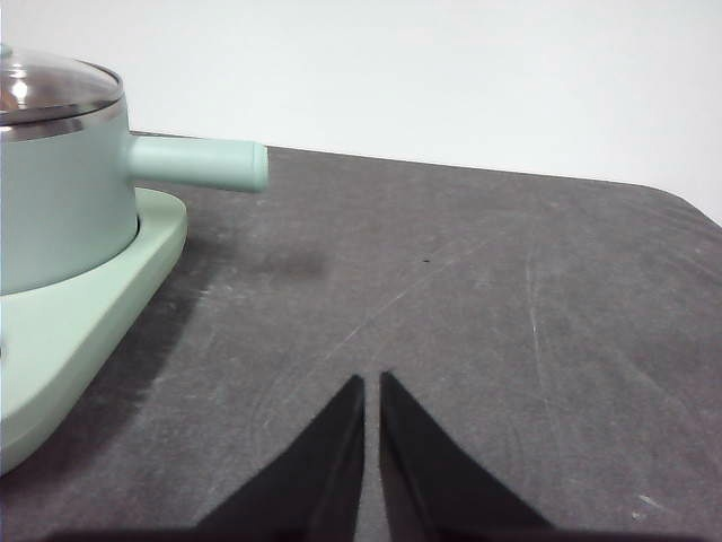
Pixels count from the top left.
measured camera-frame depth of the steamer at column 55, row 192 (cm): 26
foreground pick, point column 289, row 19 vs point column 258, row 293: point column 258, row 293
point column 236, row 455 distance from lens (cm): 26
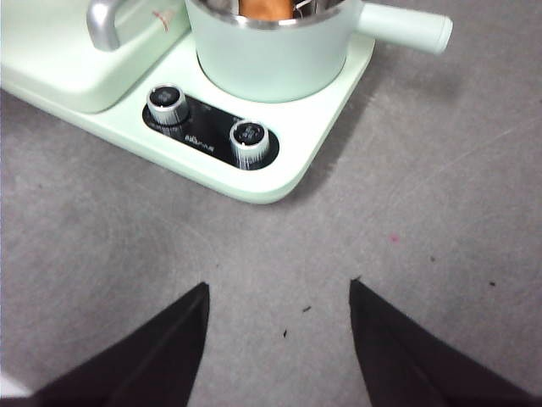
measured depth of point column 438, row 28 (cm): 32
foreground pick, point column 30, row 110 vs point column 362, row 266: point column 362, row 266
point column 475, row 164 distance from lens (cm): 40
